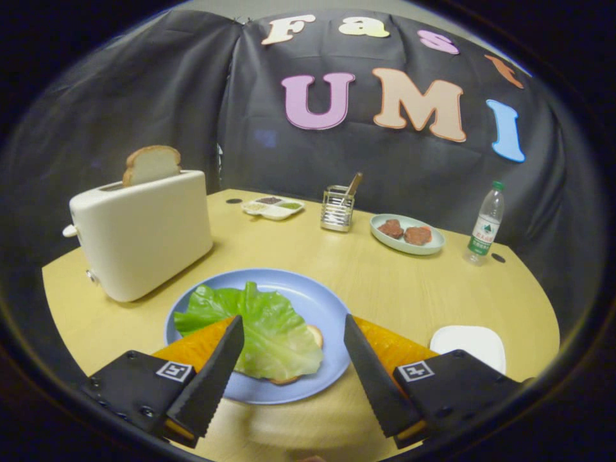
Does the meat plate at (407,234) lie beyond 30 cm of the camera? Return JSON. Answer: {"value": true}
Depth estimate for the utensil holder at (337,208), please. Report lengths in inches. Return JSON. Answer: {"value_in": 20.3}
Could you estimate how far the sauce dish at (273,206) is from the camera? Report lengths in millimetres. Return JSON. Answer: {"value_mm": 637}
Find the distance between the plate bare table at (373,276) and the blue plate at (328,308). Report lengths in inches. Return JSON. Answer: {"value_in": 5.8}
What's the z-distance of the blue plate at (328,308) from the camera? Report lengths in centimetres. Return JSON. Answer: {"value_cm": 24.3}
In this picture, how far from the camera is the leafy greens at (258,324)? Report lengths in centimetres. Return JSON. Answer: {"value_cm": 17.3}
